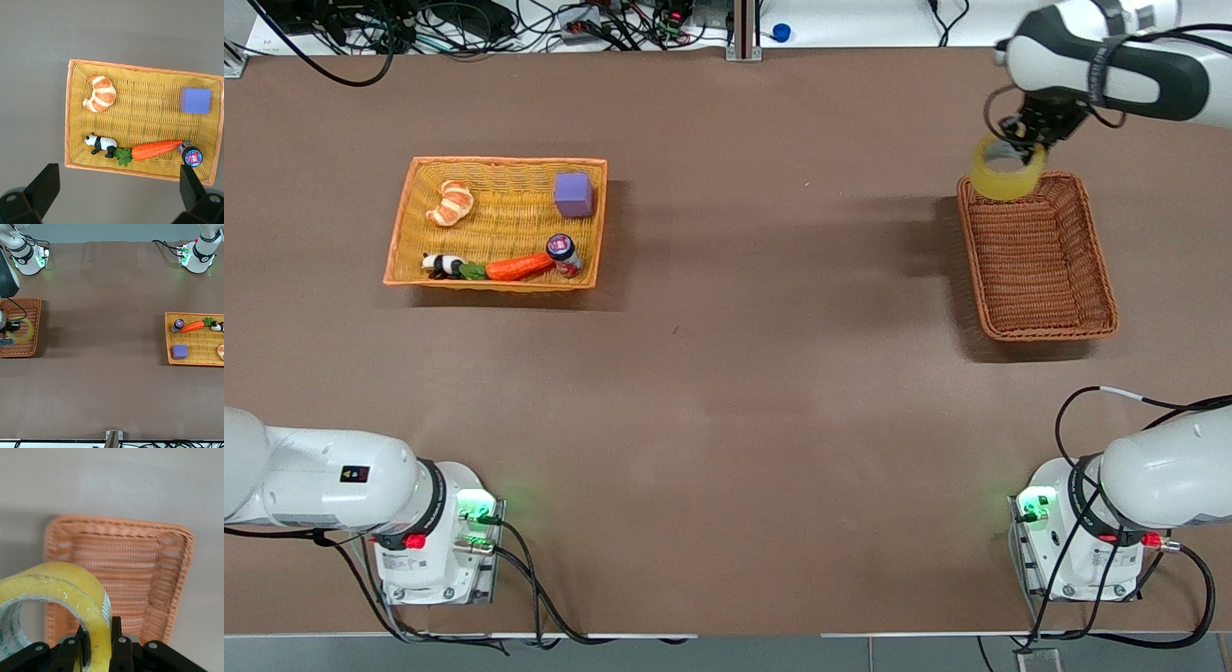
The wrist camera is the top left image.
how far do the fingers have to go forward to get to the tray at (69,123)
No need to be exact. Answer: 14 inches
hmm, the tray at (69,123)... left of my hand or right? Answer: left
